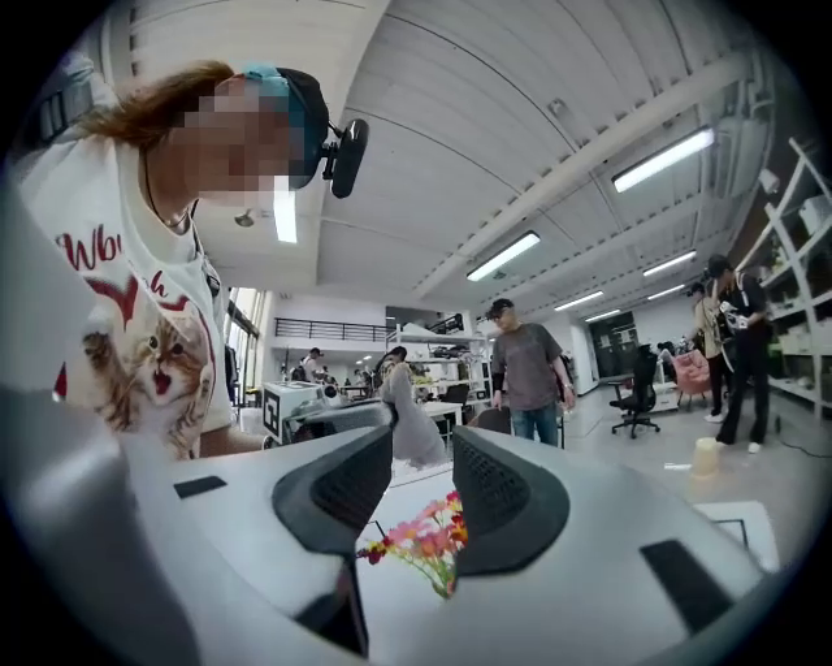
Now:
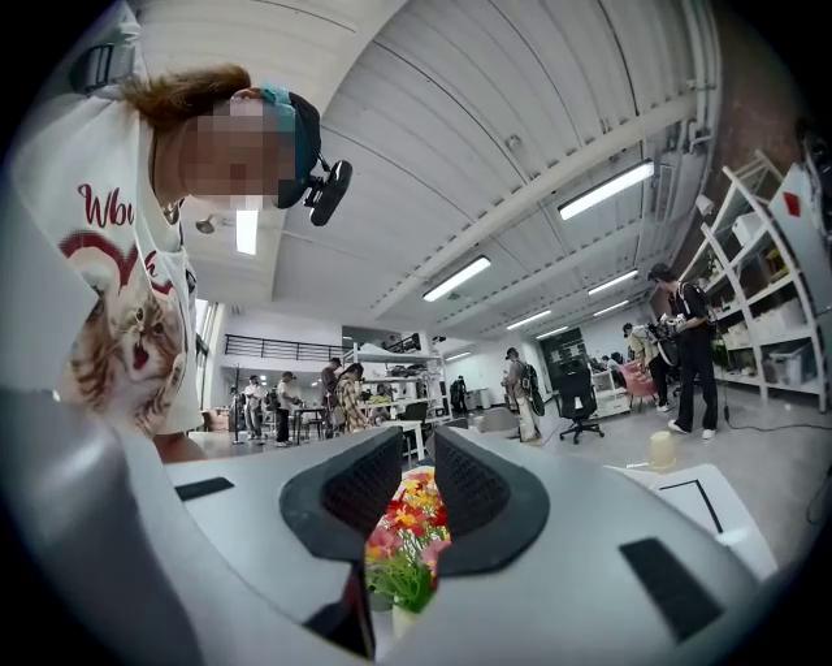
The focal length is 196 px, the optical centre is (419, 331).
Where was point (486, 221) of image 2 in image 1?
[534, 194]
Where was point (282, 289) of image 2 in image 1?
[326, 273]
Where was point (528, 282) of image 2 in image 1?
[579, 260]
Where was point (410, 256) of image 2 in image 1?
[452, 235]
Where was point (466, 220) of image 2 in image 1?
[511, 193]
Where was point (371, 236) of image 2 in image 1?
[411, 215]
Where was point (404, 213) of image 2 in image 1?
[445, 190]
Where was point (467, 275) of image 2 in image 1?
[514, 252]
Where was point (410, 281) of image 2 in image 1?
[453, 260]
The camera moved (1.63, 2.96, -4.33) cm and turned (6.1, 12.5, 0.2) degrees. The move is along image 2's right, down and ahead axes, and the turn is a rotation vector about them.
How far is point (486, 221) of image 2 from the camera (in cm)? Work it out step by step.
In image 1: (534, 194)
Lens distortion: too large to triangulate
Estimated depth: about 207.5 cm
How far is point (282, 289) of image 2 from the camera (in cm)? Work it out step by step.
In image 1: (326, 273)
Lens distortion: too large to triangulate
Estimated depth: about 288.2 cm
